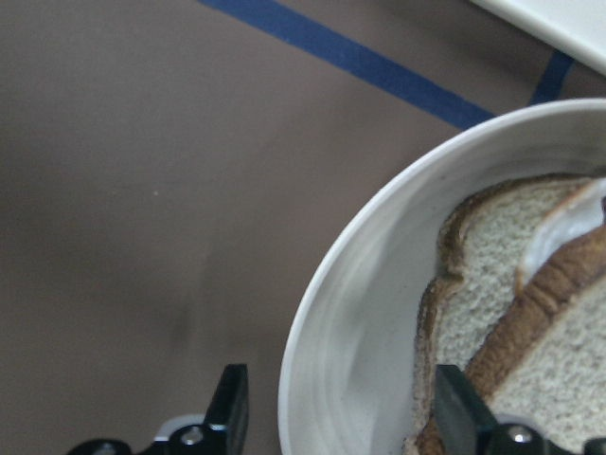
The bread @ (485, 236), left or right of the fingertips, and how much? Roughly is fine. Estimate: 5 cm to the right.
